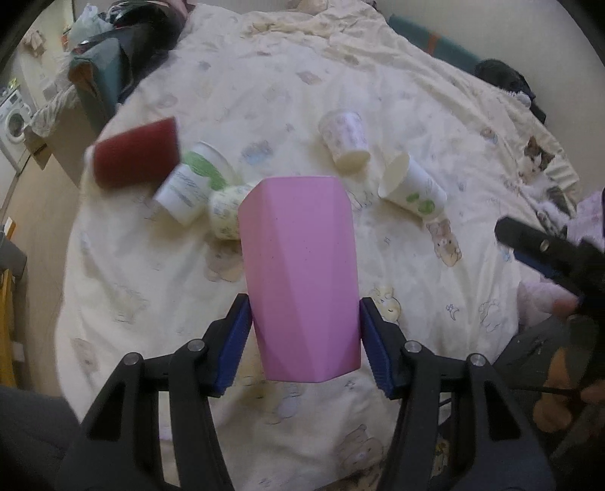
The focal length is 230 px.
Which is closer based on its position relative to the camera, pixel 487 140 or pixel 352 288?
pixel 352 288

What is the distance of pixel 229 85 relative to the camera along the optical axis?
399 mm

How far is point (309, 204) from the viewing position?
10.3 cm

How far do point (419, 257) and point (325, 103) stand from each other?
0.334m

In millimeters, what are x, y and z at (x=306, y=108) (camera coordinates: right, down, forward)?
(4, -249, 382)

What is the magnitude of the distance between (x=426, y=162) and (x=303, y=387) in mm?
385

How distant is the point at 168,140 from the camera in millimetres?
218

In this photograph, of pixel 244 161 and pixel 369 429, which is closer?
pixel 369 429

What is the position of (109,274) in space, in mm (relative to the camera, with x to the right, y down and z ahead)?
(-200, 33, 175)

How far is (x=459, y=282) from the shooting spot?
25.3cm

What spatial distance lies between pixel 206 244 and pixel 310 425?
211mm

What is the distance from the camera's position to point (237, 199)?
21.1 cm

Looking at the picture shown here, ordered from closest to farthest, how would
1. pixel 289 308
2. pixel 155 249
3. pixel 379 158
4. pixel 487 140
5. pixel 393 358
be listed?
pixel 393 358 → pixel 289 308 → pixel 155 249 → pixel 379 158 → pixel 487 140

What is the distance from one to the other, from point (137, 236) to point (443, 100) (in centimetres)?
77.0

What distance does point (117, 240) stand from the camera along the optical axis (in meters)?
0.207

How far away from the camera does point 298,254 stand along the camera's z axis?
9.6 cm

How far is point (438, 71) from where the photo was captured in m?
0.569

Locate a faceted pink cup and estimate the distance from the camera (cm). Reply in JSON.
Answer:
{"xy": [300, 275], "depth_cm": 9.4}
